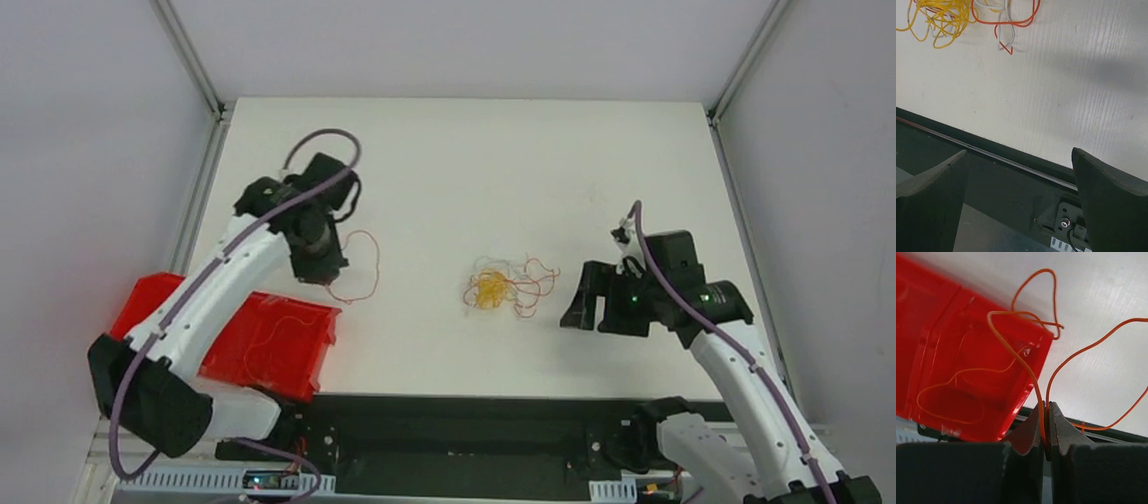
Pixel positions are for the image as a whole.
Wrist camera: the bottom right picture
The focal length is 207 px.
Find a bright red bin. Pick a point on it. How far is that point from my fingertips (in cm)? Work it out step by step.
Where the fingertips would meet: at (1047, 405), depth ≈ 14.9 cm
Bright red bin: at (943, 330), depth ≈ 21.4 cm
Forward = object depth − fingertip depth = 21.4 − 14.9 = 6.5 cm
Right of the fingertips ≈ -10.9 cm
Down from the fingertips ≈ -7.0 cm
Distance = √(forward² + right² + down²) = √(6.5² + (-10.9)² + (-7.0)²) = 14.5 cm
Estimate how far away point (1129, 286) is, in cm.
24.8
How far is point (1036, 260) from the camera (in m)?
0.239
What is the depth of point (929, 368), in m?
0.231
